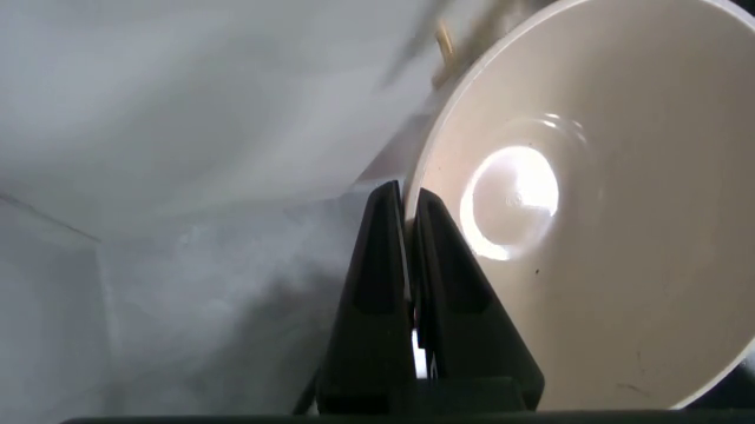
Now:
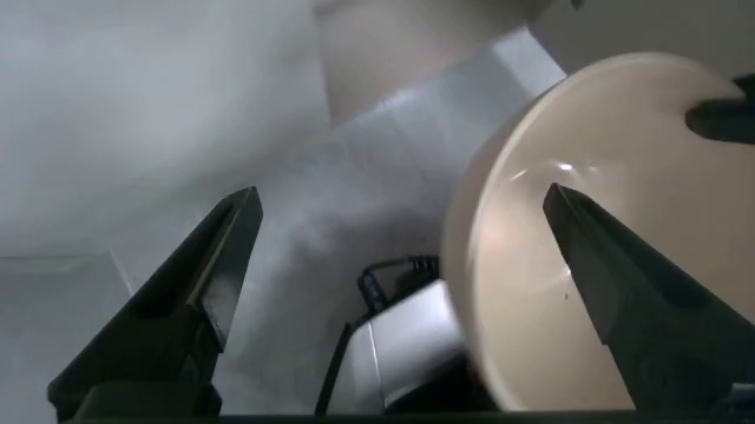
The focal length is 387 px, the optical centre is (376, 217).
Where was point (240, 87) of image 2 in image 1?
[326, 150]
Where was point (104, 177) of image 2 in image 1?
[194, 184]
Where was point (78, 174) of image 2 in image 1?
[184, 177]
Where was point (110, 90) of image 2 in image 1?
[268, 133]
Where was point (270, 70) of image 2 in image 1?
[351, 144]
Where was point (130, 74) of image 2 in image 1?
[287, 128]
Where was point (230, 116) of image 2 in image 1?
[303, 165]
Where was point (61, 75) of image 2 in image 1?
[259, 120]
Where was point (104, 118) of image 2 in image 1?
[245, 147]
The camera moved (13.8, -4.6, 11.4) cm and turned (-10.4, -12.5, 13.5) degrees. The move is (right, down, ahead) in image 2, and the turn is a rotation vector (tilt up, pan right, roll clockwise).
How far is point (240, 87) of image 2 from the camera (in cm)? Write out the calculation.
Match in image 1: (326, 150)
Lens distortion: small
Corrected for the turn = (326, 150) rotated by (10.4, 12.5, -13.5) degrees = (387, 80)
Shift in x = 387 − 240 = 147 px
Pixels from centre = 387 − 376 = 11 px
Depth = (focal length × move right − pixels from centre × move ahead) ÷ shift = (387 × 13.8 − 11 × 11.4) ÷ 147 = (5340.6 − 125.4) ÷ 147 = 5215.2 ÷ 147 = 35.5 cm
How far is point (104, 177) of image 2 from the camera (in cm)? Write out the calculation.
Match in image 1: (194, 184)
Lens distortion: small
Corrected for the turn = (194, 184) rotated by (10.4, 12.5, -13.5) degrees = (275, 149)
Shift in x = 275 − 104 = 171 px
Pixels from centre = 275 − 376 = -101 px
Depth = (focal length × move right − pixels from centre × move ahead) ÷ shift = (387 × 13.8 − (-101) × 11.4) ÷ 171 = (5340.6 − (-1151.4)) ÷ 171 = 6492 ÷ 171 = 38.0 cm
